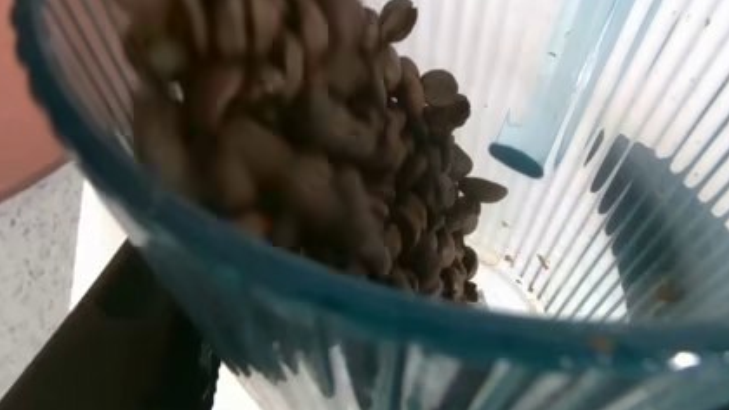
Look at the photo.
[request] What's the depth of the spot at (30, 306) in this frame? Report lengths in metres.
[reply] Depth: 0.256 m.
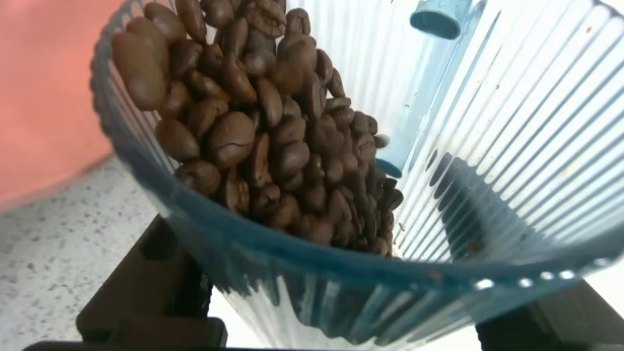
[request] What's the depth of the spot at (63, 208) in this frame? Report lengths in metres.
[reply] Depth: 0.165 m.
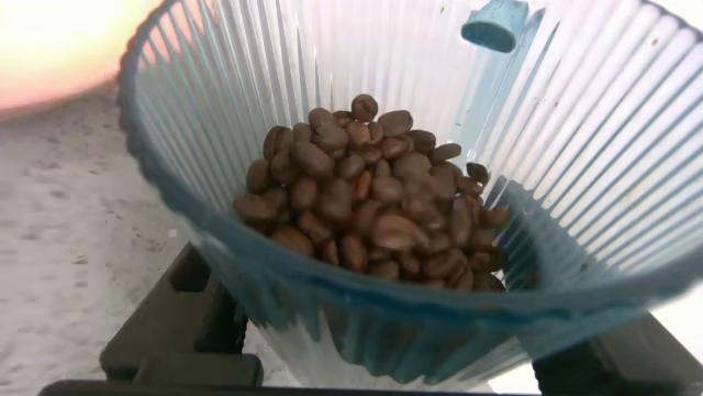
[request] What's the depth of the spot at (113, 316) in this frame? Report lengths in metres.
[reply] Depth: 0.148 m.
